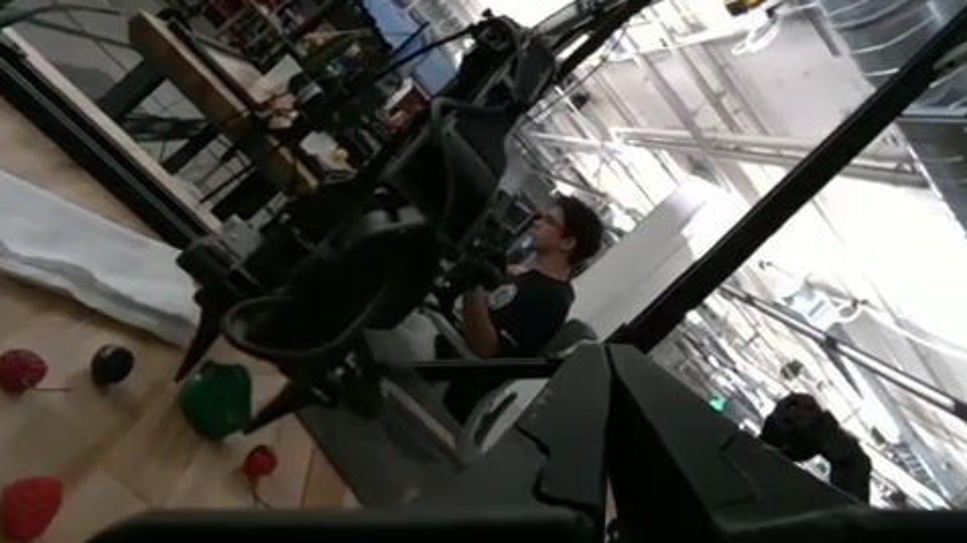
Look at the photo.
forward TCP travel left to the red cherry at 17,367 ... 9.1 inches
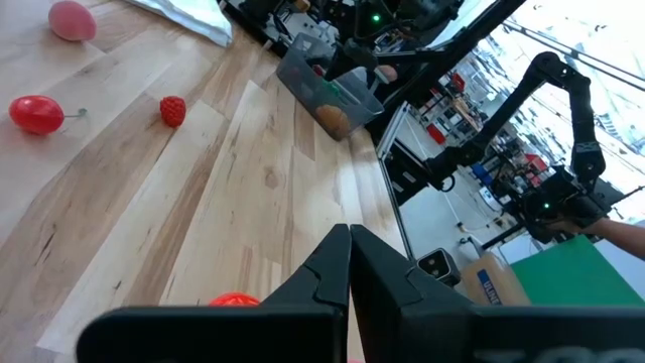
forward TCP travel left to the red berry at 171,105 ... 8.3 inches
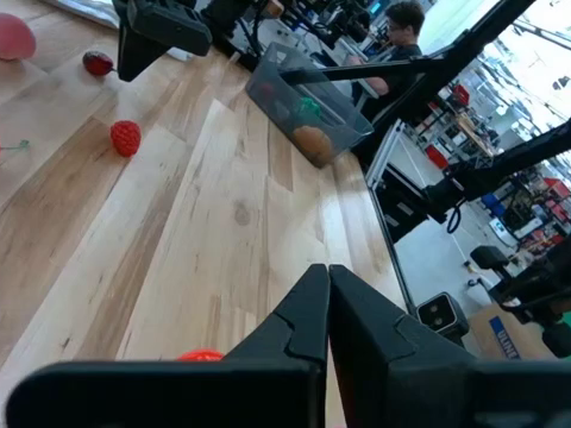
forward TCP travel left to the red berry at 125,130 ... 8.4 inches
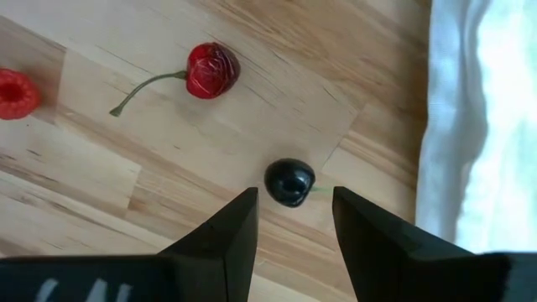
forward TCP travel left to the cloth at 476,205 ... 0.8 inches
